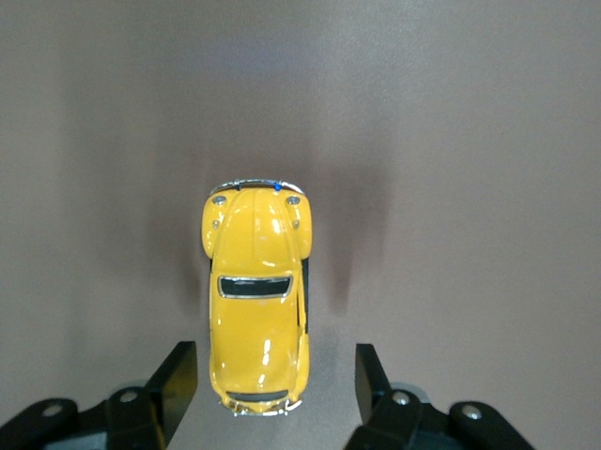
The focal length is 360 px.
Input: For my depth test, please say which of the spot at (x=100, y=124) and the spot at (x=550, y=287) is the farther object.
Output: the spot at (x=550, y=287)
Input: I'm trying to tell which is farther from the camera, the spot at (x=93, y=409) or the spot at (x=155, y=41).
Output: the spot at (x=155, y=41)
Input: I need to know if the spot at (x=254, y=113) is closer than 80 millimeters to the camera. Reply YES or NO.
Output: NO
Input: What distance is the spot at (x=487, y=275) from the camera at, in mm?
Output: ~177 millimeters
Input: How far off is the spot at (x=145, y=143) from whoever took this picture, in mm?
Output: ~157 millimeters
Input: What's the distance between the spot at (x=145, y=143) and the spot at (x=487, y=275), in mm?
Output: ~171 millimeters
